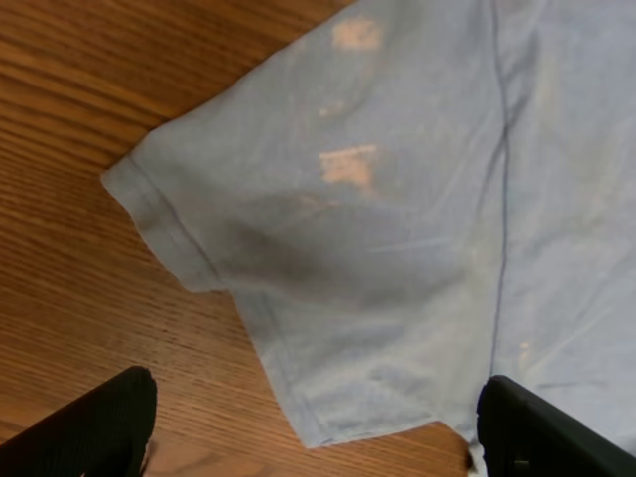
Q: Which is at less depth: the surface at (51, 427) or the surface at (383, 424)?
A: surface at (51, 427)
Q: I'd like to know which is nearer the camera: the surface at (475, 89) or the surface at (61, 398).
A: surface at (475, 89)
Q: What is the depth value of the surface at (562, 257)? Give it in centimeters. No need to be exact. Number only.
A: 20
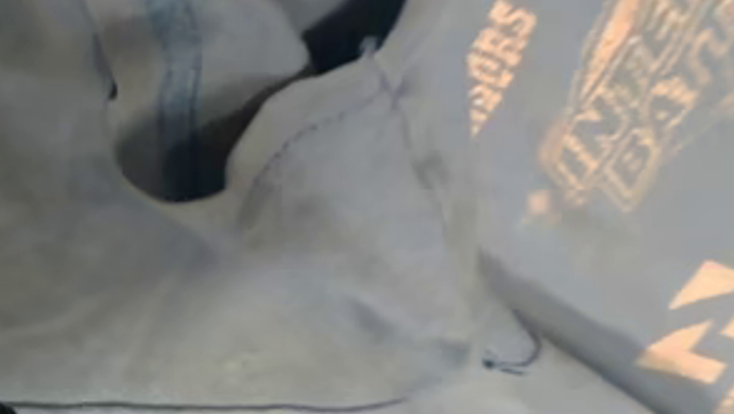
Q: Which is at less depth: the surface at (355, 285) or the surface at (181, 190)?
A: surface at (181, 190)
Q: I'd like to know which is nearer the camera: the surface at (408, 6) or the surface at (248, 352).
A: surface at (408, 6)
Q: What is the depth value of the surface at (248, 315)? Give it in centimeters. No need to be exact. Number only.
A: 17
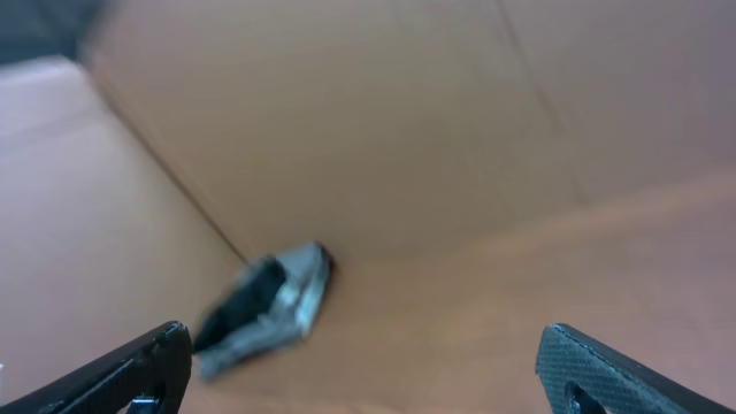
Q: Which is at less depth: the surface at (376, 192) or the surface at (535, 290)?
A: surface at (535, 290)
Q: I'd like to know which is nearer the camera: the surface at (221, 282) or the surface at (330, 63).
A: surface at (330, 63)
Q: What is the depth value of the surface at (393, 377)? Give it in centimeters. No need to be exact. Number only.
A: 45
